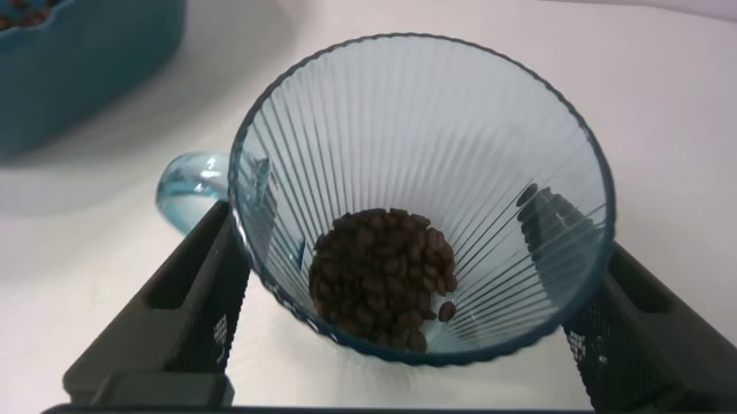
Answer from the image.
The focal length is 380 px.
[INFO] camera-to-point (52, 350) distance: 15.9 centimeters
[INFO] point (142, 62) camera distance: 21.4 centimeters
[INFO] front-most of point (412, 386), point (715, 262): point (412, 386)
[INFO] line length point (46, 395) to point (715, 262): 32.0 centimeters
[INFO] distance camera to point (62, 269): 17.6 centimeters
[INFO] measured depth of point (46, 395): 15.2 centimeters
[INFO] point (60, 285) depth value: 17.2 centimeters
